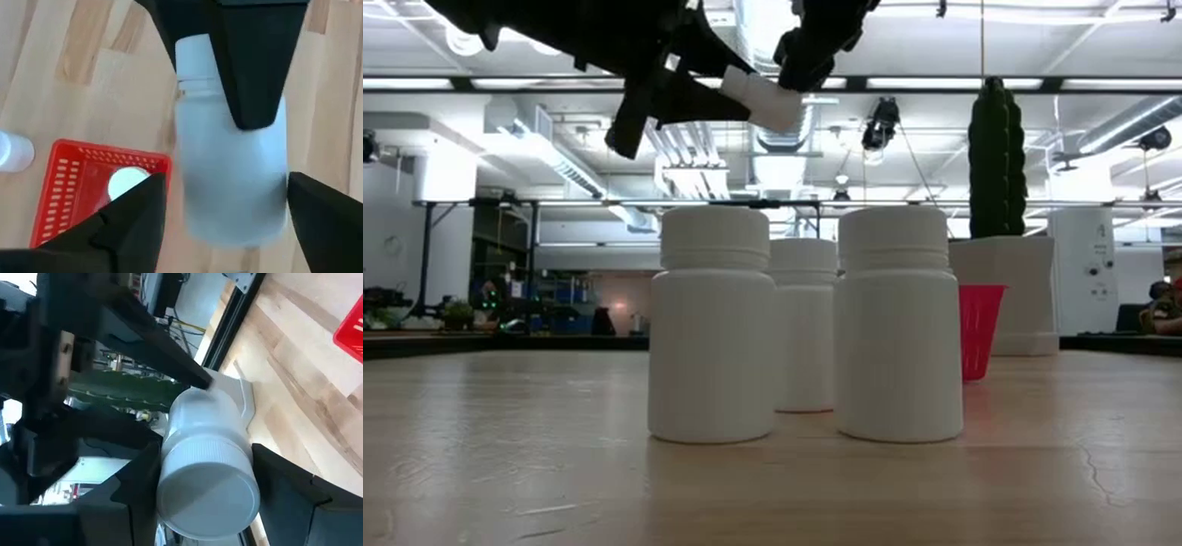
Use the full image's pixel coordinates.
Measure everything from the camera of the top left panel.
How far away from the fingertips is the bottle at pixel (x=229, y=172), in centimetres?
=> 0.7
